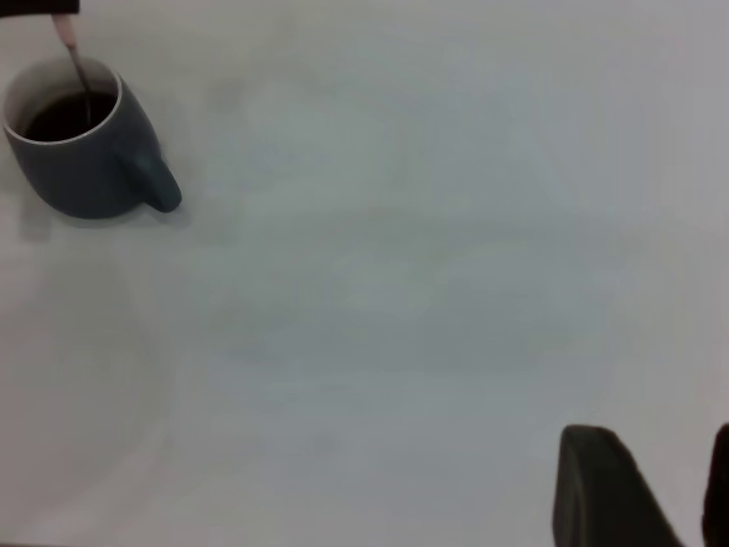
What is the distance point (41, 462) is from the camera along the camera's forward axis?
473mm

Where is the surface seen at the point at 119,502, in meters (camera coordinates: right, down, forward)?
(-0.149, 0.140, 0.462)

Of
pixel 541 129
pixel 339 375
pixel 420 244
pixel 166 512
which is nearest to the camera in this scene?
pixel 166 512

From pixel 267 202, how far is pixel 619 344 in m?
0.27

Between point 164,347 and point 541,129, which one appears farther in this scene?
point 541,129

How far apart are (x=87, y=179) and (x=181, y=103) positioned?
129mm

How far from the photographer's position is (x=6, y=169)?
0.58 metres

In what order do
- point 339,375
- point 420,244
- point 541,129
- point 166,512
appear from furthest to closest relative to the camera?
1. point 541,129
2. point 420,244
3. point 339,375
4. point 166,512

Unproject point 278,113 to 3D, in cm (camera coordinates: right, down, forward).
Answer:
(-7.0, -13.1, 61.5)

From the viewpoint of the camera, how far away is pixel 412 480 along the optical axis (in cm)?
47.2

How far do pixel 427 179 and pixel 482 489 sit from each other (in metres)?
0.24

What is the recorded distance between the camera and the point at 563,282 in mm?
542

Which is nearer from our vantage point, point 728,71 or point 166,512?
point 166,512

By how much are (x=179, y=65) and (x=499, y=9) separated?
28.5cm

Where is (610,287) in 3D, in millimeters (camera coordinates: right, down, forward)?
(175, 10, 541)

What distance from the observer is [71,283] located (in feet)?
1.76

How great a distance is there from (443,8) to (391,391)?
366mm

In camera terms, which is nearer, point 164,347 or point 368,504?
point 368,504

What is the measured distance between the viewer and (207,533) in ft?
1.49

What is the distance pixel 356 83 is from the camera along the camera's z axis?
632 mm

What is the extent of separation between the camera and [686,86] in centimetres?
63.6

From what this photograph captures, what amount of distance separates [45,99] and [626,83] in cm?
45.7

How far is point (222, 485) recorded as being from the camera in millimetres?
468
